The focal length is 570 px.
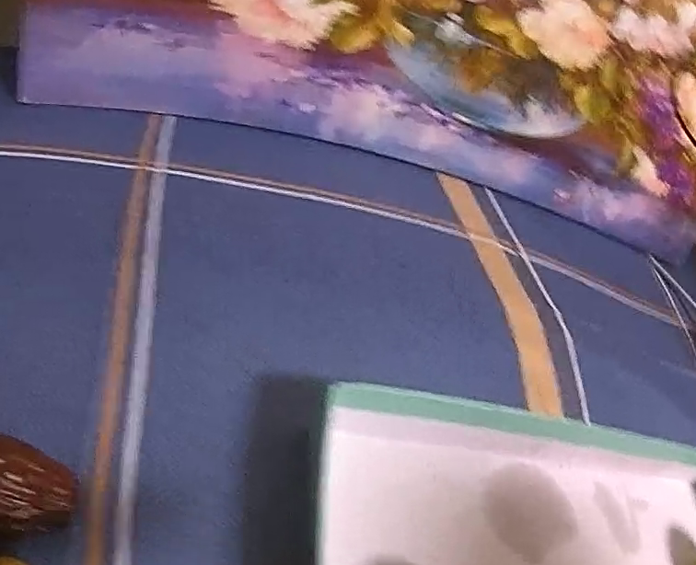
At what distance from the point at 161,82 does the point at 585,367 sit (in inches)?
12.27

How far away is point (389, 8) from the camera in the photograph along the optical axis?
0.342 metres

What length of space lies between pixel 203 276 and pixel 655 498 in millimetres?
280

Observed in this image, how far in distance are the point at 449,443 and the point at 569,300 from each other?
177 mm

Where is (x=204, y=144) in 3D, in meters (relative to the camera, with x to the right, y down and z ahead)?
(-0.083, -0.088, 0.335)

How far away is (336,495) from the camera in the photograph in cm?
20.4

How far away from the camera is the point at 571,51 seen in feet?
1.241

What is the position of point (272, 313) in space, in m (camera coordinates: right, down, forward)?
(-0.034, 0.014, 0.254)

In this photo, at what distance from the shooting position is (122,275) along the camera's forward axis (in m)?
0.238

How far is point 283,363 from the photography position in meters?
0.238

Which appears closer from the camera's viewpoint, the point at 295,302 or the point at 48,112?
the point at 295,302

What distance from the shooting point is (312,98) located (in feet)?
1.202

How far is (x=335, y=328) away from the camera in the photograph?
26.3 cm

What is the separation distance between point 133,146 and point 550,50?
0.968 ft

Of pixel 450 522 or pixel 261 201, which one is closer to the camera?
pixel 450 522

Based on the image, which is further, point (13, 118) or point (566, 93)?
point (566, 93)

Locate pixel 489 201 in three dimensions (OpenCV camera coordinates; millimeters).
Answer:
(108, -65, 419)

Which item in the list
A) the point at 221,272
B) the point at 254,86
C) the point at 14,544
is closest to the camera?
the point at 14,544

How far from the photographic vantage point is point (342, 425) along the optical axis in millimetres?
219

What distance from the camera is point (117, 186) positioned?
11.02 inches

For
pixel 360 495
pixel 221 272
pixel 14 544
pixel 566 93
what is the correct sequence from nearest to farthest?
pixel 14 544 → pixel 360 495 → pixel 221 272 → pixel 566 93

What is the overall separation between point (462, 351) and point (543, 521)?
0.093 metres

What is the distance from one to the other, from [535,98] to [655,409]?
0.228 meters
